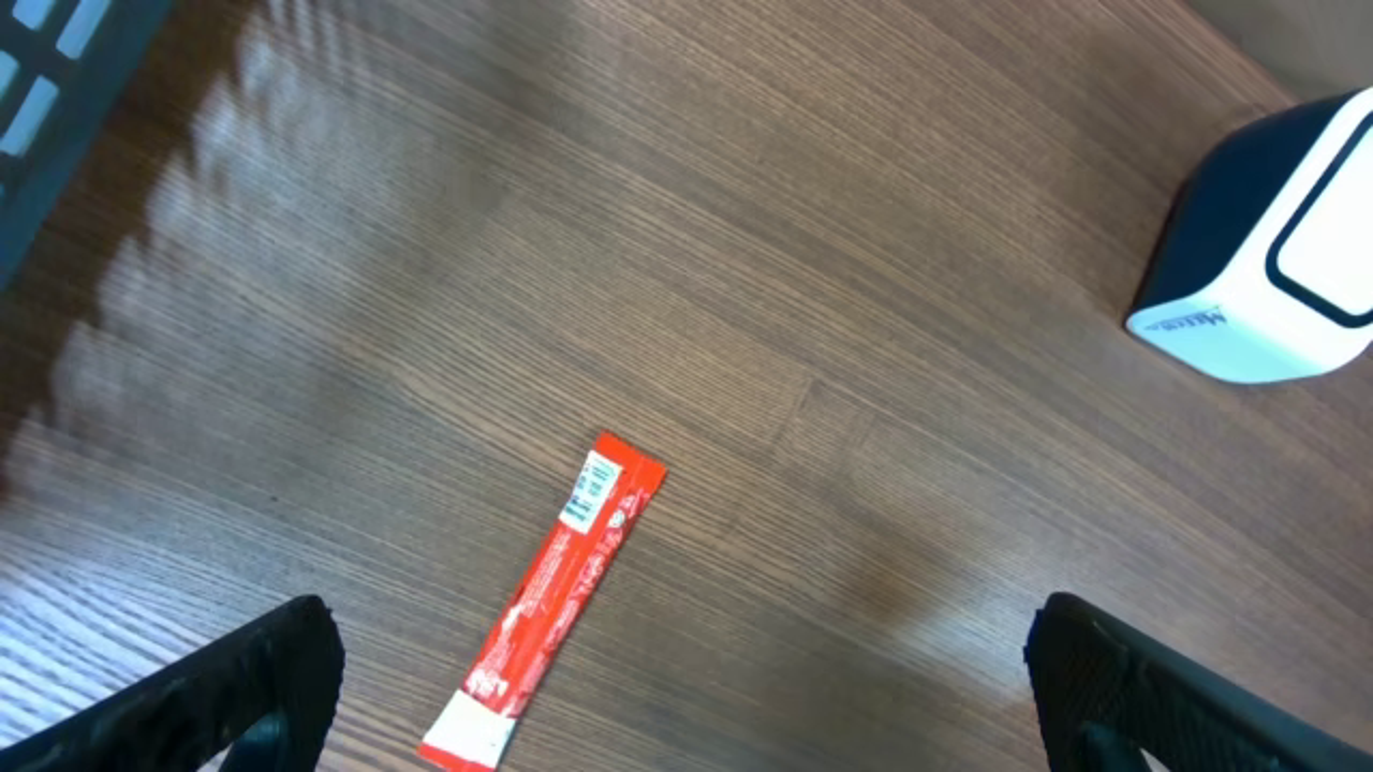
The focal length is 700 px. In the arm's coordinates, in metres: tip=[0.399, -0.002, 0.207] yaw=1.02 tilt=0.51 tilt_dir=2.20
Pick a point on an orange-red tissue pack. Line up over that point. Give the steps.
Orange-red tissue pack: at (623, 474)
Where the gripper would land: (579, 468)
Offset right in the picture ≈ 0.020 m
Offset up in the picture ≈ -0.003 m
Picture right, in the arm's axes = (cos(yaw), sin(yaw)) = (cos(1.02), sin(1.02)) = (0.523, 0.852)
Picture up, in the arm's axes = (-sin(yaw), cos(yaw)) = (-0.852, 0.523)
Move = offset right × picture right + offset up × picture up = 0.020 × (0.523, 0.852) + (-0.003) × (-0.852, 0.523) = (0.013, 0.015) m
Target = tip + move = (0.399, -0.002) + (0.013, 0.015) = (0.412, 0.013) m
Distance to move = √(0.013² + 0.015²) = 0.01985 m
Lined up already (within 0.02 m)? 0.01985 < 0.02, so yes
